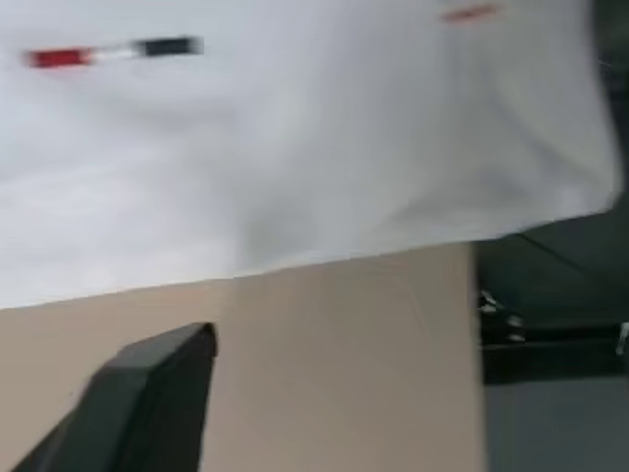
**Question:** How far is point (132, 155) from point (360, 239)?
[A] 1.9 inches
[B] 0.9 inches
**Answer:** A

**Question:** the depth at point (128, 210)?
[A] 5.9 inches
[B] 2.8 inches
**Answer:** A

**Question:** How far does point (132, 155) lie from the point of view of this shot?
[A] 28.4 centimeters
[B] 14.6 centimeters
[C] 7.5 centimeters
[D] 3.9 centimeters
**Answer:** B

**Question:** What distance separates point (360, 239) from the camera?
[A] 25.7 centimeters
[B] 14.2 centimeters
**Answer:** B

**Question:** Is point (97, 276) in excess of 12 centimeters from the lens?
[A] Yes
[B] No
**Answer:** A

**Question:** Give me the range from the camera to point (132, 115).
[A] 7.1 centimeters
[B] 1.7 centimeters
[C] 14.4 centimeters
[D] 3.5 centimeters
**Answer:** C

